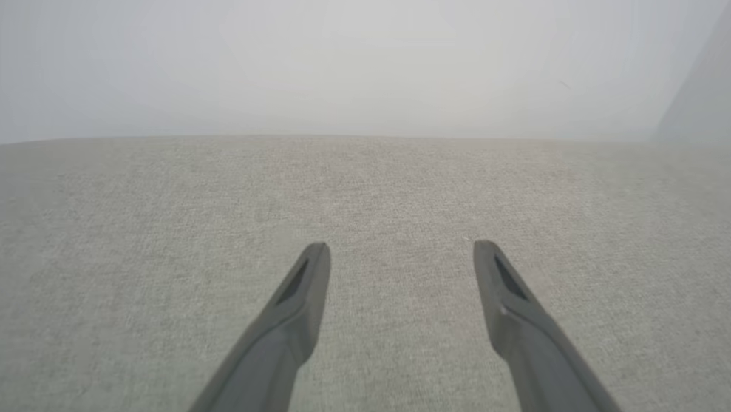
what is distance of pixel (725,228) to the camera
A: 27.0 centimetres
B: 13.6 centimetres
A
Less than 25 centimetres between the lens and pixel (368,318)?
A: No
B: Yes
B
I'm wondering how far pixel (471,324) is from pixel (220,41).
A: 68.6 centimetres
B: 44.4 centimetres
B
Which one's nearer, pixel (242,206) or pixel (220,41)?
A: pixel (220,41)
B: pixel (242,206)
B
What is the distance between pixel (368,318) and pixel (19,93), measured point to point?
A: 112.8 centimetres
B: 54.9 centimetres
B
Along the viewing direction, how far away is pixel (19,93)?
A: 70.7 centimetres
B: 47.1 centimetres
B
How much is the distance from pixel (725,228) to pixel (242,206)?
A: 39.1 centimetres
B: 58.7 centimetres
A
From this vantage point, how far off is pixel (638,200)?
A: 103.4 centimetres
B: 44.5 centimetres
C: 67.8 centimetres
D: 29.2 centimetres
D
